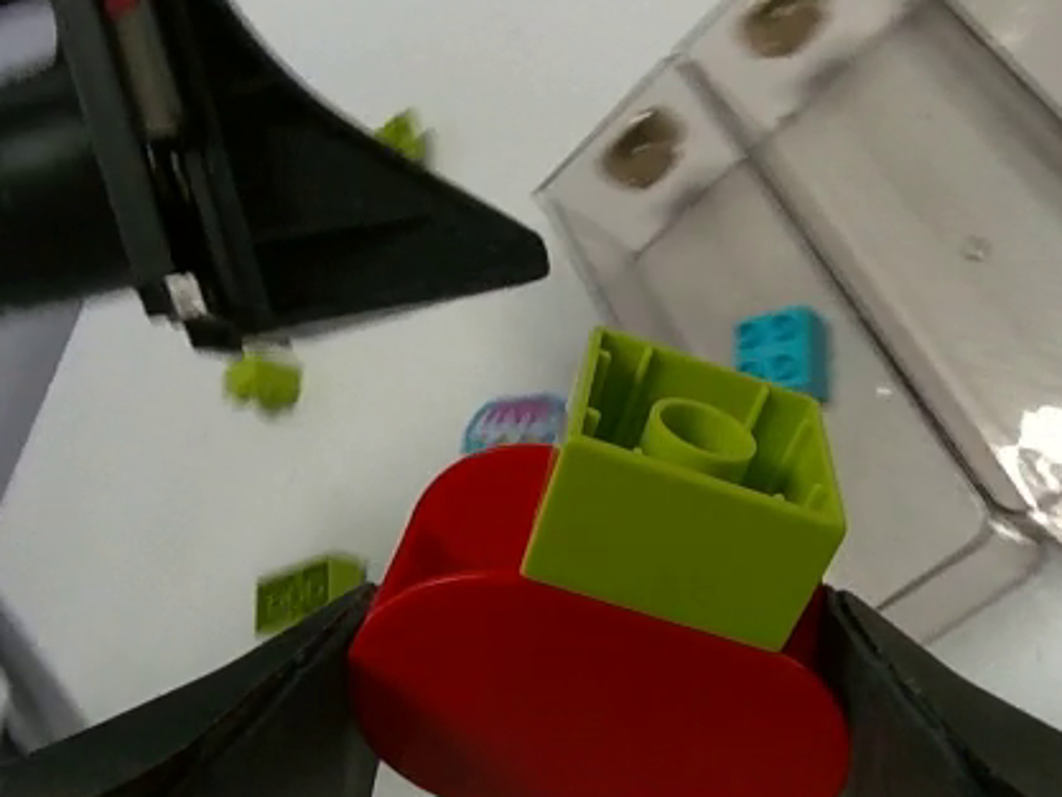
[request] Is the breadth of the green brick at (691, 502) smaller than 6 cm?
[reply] Yes
